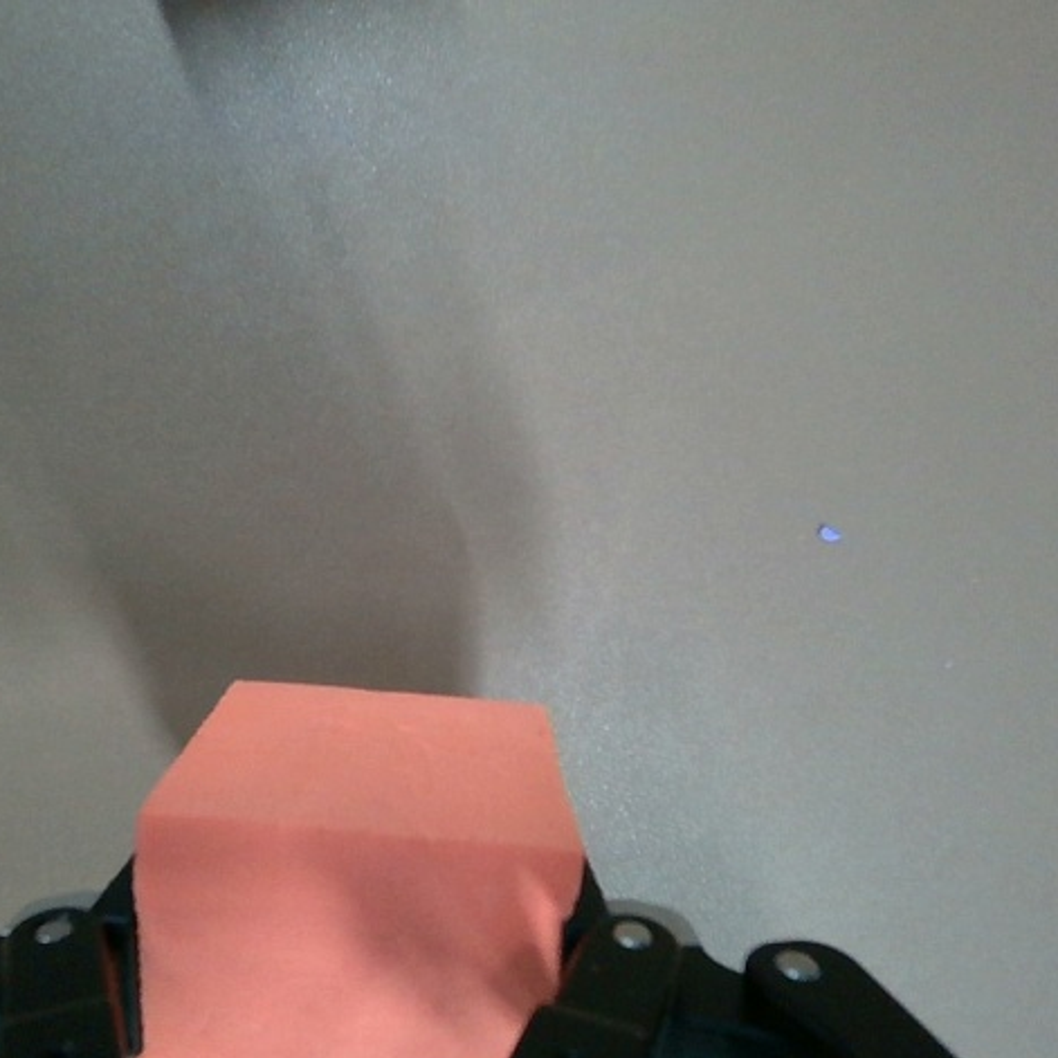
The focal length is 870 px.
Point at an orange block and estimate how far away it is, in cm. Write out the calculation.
Location: (358, 859)
Endpoints: (135, 879), (578, 884)
Apparent span = sqrt((578 - 135)**2 + (884 - 879)**2) = 443 px
Physical span ~ 6.0 cm
Distance from the camera = focal length * physical span / apparent span = 870 * 6.0 / 443 = 11.8 cm
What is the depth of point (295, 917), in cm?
11.6
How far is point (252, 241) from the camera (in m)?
0.193
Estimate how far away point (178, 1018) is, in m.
0.119
